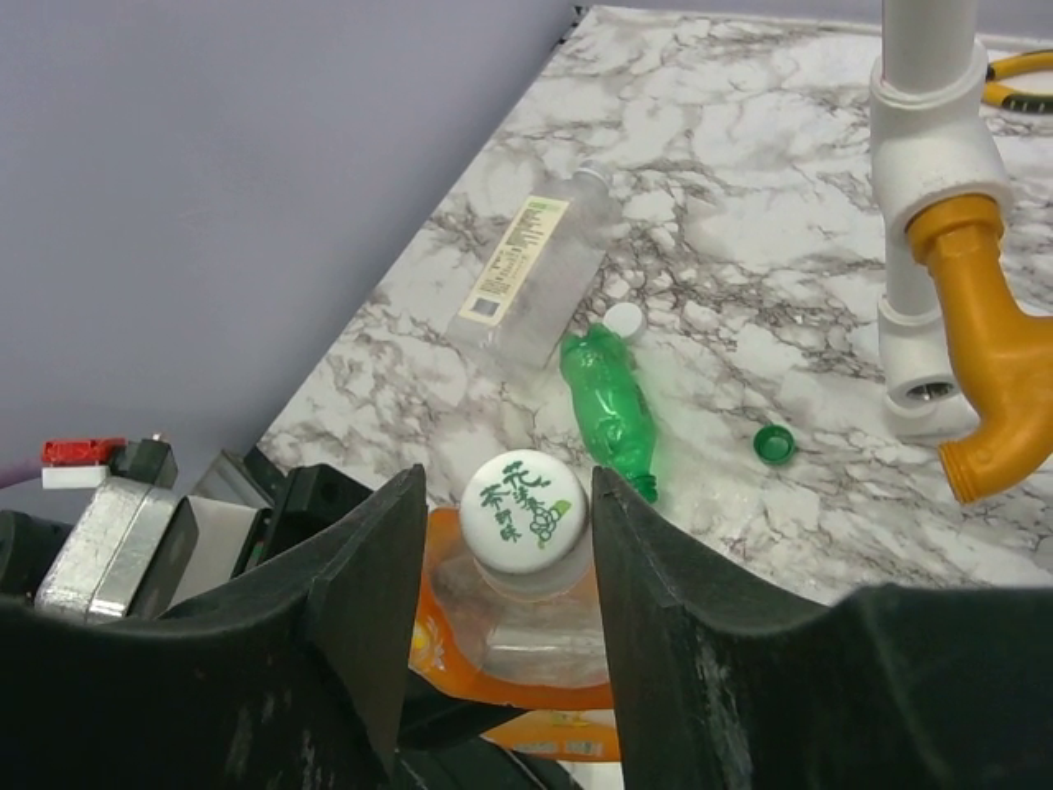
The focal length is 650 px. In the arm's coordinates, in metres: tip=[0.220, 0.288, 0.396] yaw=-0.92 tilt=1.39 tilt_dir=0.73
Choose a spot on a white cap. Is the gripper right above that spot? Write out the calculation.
White cap: pixel (524, 506)
Spot straight below the gripper: (506, 484)
Error right in the picture ≈ 0.004 m
Error up in the picture ≈ -0.005 m
Picture right, in the arm's axes = (cos(yaw), sin(yaw)) = (cos(-0.92), sin(-0.92)) = (0.606, -0.796)
Picture up, in the arm's axes = (-sin(yaw), cos(yaw)) = (0.796, 0.606)
Move = error right × picture right + error up × picture up = 0.004 × (0.606, -0.796) + (-0.005) × (0.796, 0.606) = (-0.002, -0.006) m
Target = tip + move = (0.220, 0.288) + (-0.002, -0.006) = (0.218, 0.282) m
Distance to move = √((-0.002)² + (-0.006)²) = 0.006 m
Lined up (within 0.02 m)? 0.006 < 0.02, so yes
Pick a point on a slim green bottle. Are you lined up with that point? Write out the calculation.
Slim green bottle: pixel (616, 423)
Spot straight below the gripper: (506, 484)
Error right in the picture ≈ -0.067 m, after correcting for the viewing angle (in raw pixels, the point is right of the landing spot)
Error up in the picture ≈ 0.179 m
Picture right, in the arm's axes = (cos(yaw), sin(yaw)) = (cos(-0.92), sin(-0.92)) = (0.606, -0.796)
Picture up, in the arm's axes = (-sin(yaw), cos(yaw)) = (0.796, 0.606)
Move = error right × picture right + error up × picture up = -0.067 × (0.606, -0.796) + 0.179 × (0.796, 0.606) = (0.102, 0.162) m
Target = tip + move = (0.220, 0.288) + (0.102, 0.162) = (0.322, 0.450) m
Distance to move = √(0.102² + 0.162²) = 0.191 m
Lined up (within 0.02 m)? 0.191 ≥ 0.02, so no
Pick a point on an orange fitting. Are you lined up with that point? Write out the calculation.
Orange fitting: pixel (999, 346)
Spot straight below the gripper: (506, 484)
Error right in the picture ≈ 0.125 m
Error up in the picture ≈ 0.050 m
Picture right, in the arm's axes = (cos(yaw), sin(yaw)) = (cos(-0.92), sin(-0.92)) = (0.606, -0.796)
Picture up, in the arm's axes = (-sin(yaw), cos(yaw)) = (0.796, 0.606)
Move = error right × picture right + error up × picture up = 0.125 × (0.606, -0.796) + 0.050 × (0.796, 0.606) = (0.116, -0.069) m
Target = tip + move = (0.220, 0.288) + (0.116, -0.069) = (0.336, 0.219) m
Distance to move = √(0.116² + (-0.069)²) = 0.135 m
Lined up (within 0.02 m)? 0.135 ≥ 0.02, so no
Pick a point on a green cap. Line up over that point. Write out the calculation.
Green cap: pixel (774, 443)
Spot straight below the gripper: (506, 484)
Error right in the picture ≈ 0.046 m
Error up in the picture ≈ 0.156 m
Picture right, in the arm's axes = (cos(yaw), sin(yaw)) = (cos(-0.92), sin(-0.92)) = (0.606, -0.796)
Picture up, in the arm's axes = (-sin(yaw), cos(yaw)) = (0.796, 0.606)
Move = error right × picture right + error up × picture up = 0.046 × (0.606, -0.796) + 0.156 × (0.796, 0.606) = (0.152, 0.058) m
Target = tip + move = (0.220, 0.288) + (0.152, 0.058) = (0.372, 0.346) m
Distance to move = √(0.152² + 0.058²) = 0.163 m
Lined up before moving (within 0.02 m)? 0.163 ≥ 0.02, so no
